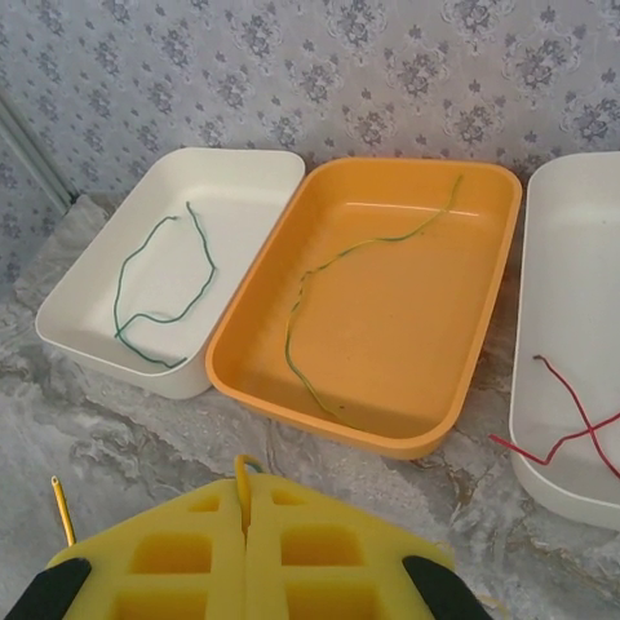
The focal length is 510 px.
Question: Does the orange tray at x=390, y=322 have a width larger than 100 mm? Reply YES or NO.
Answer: YES

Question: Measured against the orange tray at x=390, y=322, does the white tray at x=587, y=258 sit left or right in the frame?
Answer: right

